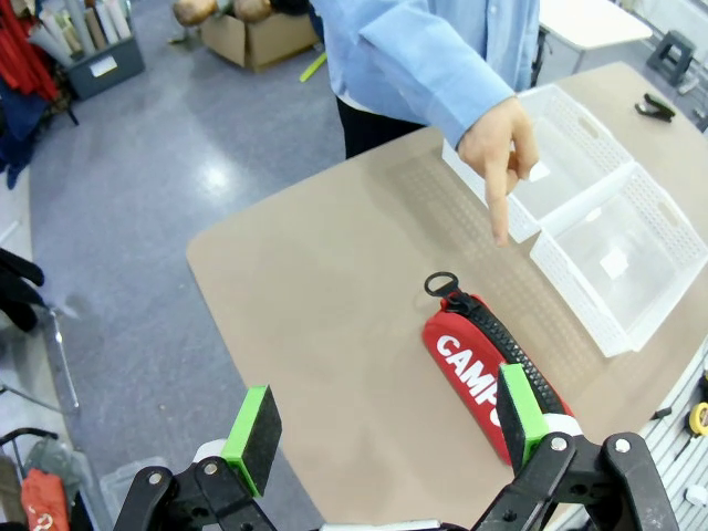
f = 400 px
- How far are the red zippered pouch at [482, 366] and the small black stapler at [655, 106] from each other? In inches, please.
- 32.1 in
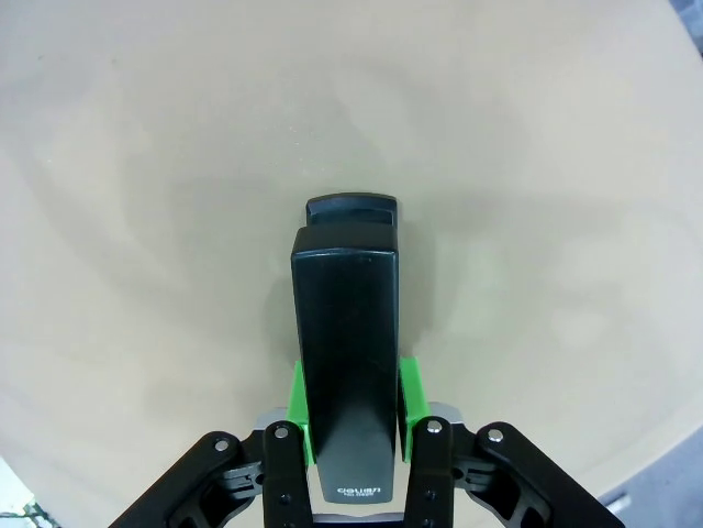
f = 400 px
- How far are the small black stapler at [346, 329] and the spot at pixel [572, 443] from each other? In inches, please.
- 5.6 in
